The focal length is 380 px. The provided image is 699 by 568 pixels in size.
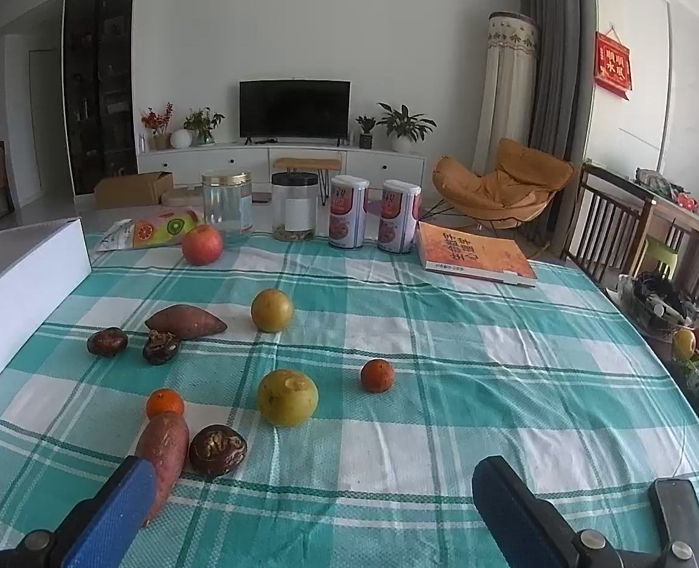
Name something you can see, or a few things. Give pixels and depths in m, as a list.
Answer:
- snack bag (152, 232): 0.617 m
- orange book (474, 253): 0.633 m

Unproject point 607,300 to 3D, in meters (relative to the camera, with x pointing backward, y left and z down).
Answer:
(-0.612, -0.509, 0.007)

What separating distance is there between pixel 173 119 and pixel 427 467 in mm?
3361

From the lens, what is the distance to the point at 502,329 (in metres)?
0.467

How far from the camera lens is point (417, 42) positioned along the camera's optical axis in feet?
8.273

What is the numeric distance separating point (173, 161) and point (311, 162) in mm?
1165

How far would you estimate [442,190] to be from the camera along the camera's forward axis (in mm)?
1999

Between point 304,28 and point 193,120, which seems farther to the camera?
point 193,120

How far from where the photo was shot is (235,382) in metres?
0.340

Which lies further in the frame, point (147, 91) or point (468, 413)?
point (147, 91)

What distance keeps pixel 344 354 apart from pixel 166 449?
0.713 feet

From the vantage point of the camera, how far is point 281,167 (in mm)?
2726

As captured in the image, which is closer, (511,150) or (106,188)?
(511,150)

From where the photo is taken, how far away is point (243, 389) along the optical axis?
331mm

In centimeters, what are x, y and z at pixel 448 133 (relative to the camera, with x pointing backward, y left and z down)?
(-283.0, -81.2, -124.6)

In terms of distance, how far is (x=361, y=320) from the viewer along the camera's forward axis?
1.508ft

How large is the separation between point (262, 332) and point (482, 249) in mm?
433

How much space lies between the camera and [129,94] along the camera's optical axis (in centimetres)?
254.7
